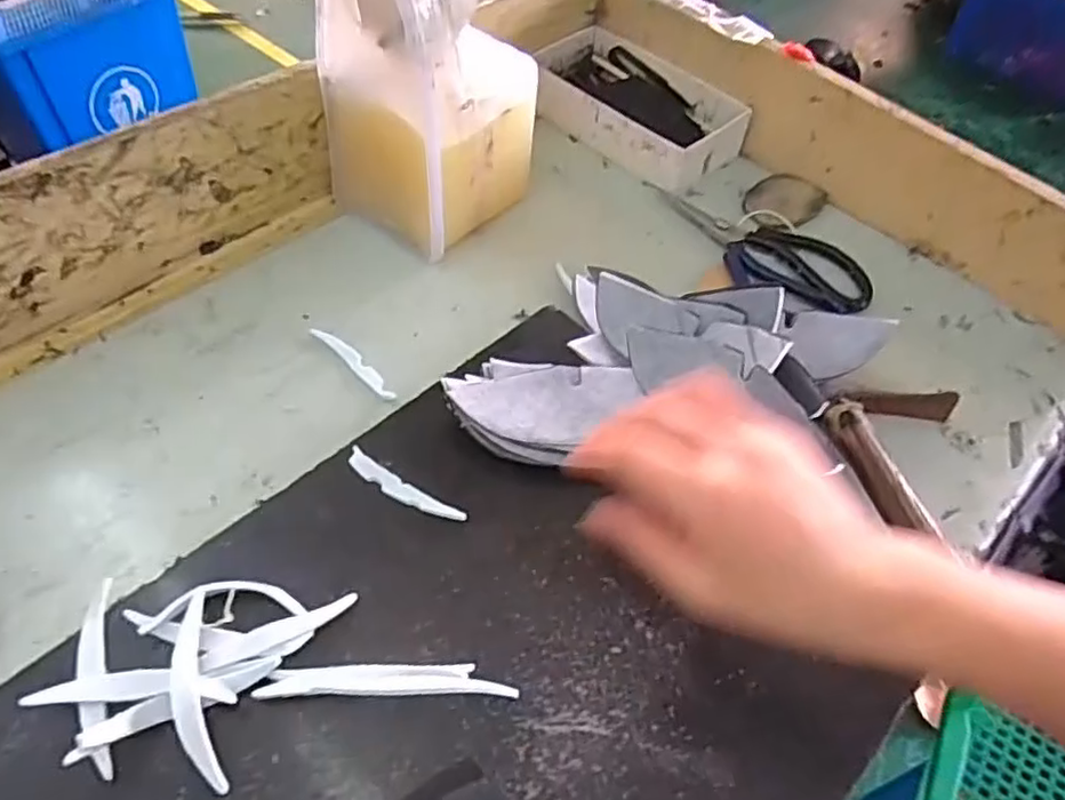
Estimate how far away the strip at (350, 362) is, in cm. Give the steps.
Endpoints: (318, 329), (394, 400)
Physical size: about 7.0 cm
Size in the image = sqrt((394 - 318)^2 + (400 - 329)^2) = 104 px
Focal length: about 720 px
Distance from the camera = focal length * physical size / size in the image = 720 * 7.0 / 104 = 48.5 cm
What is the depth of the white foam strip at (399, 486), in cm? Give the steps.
Endpoints: (351, 452), (464, 521)
Physical size: about 7.2 cm
Size in the image = sqrt((464 - 351)^2 + (521 - 452)^2) = 132 px
Distance from the camera = focal length * physical size / size in the image = 720 * 7.2 / 132 = 39.3 cm
